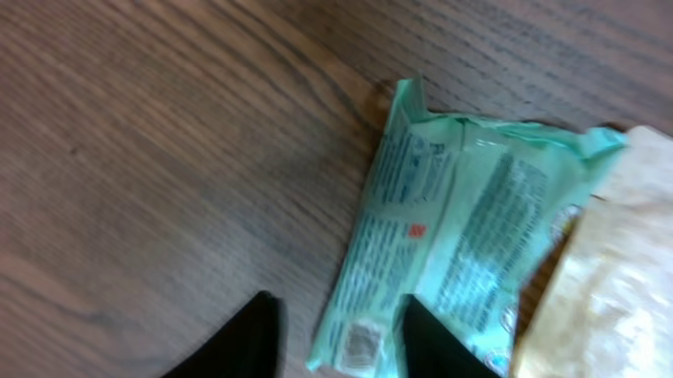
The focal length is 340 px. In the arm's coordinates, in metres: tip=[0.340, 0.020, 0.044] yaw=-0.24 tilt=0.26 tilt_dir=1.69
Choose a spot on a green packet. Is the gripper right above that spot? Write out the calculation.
Green packet: at (482, 182)
Going straight down, the gripper lands at: (346, 247)
Gap right in the picture ≈ 0.047 m
Gap up in the picture ≈ 0.032 m
Picture right, in the arm's axes = (cos(yaw), sin(yaw)) = (cos(-0.24), sin(-0.24)) = (0.971, -0.238)
Picture up, in the arm's axes = (-sin(yaw), cos(yaw)) = (0.238, 0.971)
Move = gap right × picture right + gap up × picture up = 0.047 × (0.971, -0.238) + 0.032 × (0.238, 0.971) = (0.053, 0.020) m
Target = tip + move = (0.340, 0.020) + (0.053, 0.020) = (0.393, 0.040) m
Length of the move = √(0.053² + 0.020²) = 0.057 m
Lined up (within 0.02 m)? 0.057 ≥ 0.02, so no
